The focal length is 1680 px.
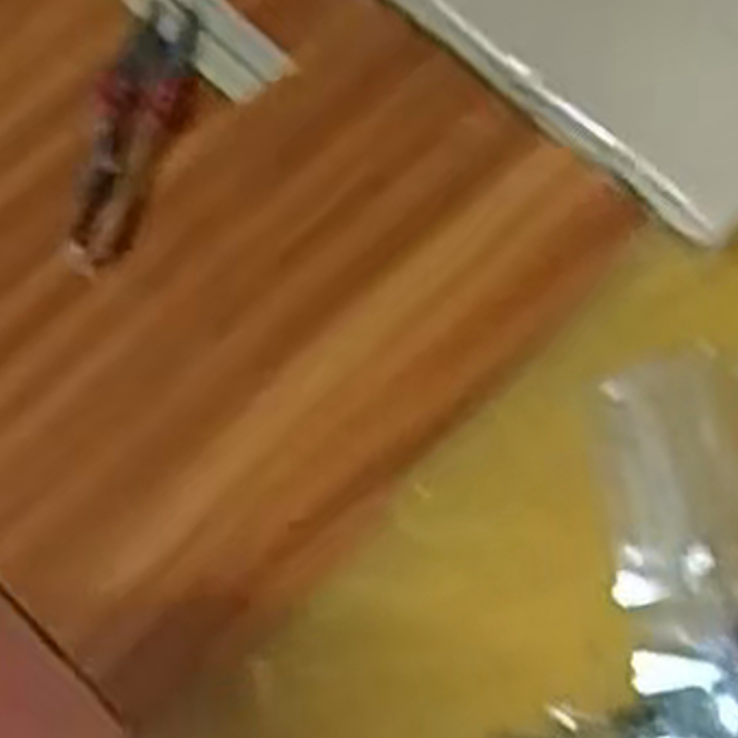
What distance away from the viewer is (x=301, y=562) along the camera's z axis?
0.494m

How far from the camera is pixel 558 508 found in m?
0.491

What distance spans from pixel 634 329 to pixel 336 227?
0.337 ft

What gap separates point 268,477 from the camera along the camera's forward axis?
19.91 inches

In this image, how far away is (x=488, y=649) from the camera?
0.479 meters

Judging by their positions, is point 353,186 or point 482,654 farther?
point 353,186

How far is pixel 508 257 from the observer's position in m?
0.538

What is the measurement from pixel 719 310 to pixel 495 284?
0.230 feet

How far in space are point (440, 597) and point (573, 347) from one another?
89 mm

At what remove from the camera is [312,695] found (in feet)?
1.557

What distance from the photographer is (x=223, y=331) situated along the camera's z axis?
53.0cm

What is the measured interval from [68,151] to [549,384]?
0.586 feet

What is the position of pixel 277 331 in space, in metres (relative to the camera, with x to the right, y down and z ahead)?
(-0.029, -0.012, 0.529)

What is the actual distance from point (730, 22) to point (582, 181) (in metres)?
0.073

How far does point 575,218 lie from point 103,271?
0.154 m

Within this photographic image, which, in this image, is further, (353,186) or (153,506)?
(353,186)

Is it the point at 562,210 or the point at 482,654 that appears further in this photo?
the point at 562,210

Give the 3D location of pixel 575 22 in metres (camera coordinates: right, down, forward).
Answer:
(0.070, -0.117, 0.563)

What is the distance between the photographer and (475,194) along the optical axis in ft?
1.798

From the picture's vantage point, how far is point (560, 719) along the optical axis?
0.469 m

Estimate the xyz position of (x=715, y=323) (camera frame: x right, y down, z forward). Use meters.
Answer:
(0.106, -0.014, 0.514)
